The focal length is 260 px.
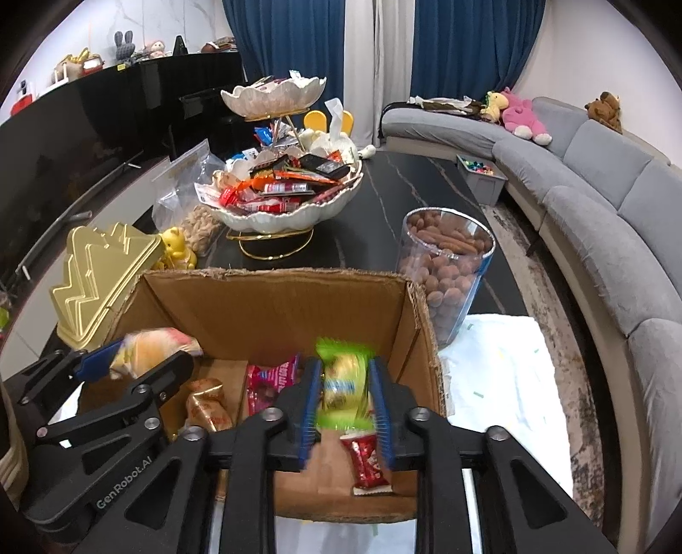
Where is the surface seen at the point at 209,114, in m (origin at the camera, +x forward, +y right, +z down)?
(1.267, -0.894, -1.179)

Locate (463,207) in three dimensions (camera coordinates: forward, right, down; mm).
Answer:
(552, 281, -202)

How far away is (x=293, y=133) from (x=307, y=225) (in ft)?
1.79

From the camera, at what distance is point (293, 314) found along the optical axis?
0.684 ft

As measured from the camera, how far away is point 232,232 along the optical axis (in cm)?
42.4

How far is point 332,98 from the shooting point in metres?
1.81

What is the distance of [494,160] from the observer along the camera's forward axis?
1.34 m

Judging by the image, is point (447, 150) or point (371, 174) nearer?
point (371, 174)

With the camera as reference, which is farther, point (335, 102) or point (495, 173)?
point (495, 173)

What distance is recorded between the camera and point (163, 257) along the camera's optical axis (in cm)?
32.0

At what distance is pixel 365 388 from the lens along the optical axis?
110mm

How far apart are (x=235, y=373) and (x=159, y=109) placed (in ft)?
5.57

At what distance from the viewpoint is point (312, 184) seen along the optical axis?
35.8 centimetres

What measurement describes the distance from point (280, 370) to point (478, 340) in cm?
24.4

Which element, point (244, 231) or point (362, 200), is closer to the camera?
point (244, 231)

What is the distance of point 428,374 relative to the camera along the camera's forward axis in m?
0.14

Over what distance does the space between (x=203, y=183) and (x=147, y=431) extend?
51.4 centimetres

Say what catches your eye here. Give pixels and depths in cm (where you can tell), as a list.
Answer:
- open cardboard box [273,303]: 19.9 cm
- gold tin [102,273]
- two-tier shell bowl stand [277,217]: 32.5 cm
